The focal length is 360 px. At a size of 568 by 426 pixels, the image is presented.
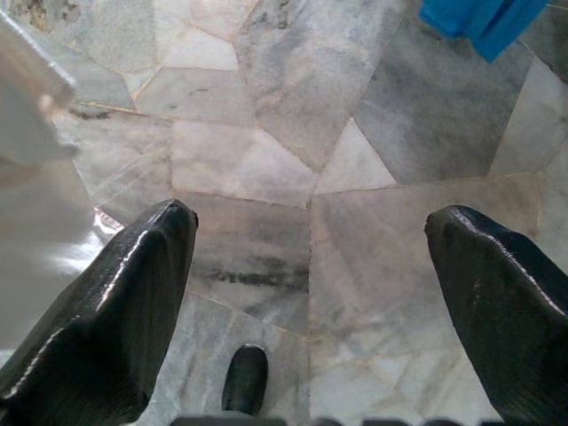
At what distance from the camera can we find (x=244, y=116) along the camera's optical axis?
0.78 meters

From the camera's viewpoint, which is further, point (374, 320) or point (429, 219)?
point (374, 320)

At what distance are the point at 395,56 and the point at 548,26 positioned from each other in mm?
413

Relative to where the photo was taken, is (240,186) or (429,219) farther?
(240,186)

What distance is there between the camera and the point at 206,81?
0.79m

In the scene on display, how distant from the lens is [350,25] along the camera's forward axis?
2.759 feet

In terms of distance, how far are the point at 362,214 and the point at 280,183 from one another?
182 mm

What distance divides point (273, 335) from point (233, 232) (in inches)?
8.38

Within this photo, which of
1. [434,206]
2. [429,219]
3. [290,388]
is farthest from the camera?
[434,206]

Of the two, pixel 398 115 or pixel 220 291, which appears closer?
pixel 220 291

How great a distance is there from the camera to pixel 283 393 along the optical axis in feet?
2.13

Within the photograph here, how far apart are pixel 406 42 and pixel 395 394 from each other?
2.508ft

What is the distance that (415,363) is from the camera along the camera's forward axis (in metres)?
0.68

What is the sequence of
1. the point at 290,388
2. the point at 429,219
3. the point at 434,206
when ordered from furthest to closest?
the point at 434,206 → the point at 290,388 → the point at 429,219

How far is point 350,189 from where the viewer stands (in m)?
0.75

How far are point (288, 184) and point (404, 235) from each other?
0.852ft

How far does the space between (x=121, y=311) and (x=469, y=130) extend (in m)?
0.89

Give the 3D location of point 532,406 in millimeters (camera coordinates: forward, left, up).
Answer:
(63, -44, -35)

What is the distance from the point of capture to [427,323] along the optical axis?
0.70m

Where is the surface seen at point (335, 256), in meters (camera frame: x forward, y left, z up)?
(0.717, -0.102, -0.091)

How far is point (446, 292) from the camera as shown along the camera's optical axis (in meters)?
0.09

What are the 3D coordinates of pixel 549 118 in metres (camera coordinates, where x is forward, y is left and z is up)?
(0.837, -0.621, 0.216)

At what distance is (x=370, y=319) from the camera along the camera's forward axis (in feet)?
2.27
